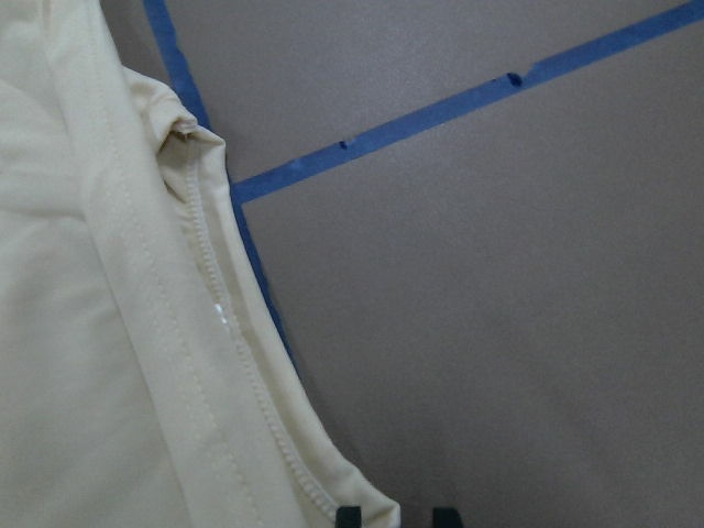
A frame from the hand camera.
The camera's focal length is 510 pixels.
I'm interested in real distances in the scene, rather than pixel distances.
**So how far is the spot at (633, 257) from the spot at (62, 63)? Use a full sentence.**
Measured in 3D, the distance from the spot at (633, 257) to the spot at (62, 63) is 247 millimeters.

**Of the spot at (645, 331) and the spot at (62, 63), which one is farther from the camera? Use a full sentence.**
Measured from the camera, the farther of the spot at (62, 63) and the spot at (645, 331) is the spot at (62, 63).

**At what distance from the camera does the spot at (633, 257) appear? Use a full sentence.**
As far as I can tell, the spot at (633, 257) is 181 millimeters from the camera.

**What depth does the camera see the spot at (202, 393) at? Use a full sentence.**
In this image, the depth of the spot at (202, 393) is roughly 167 millimeters.

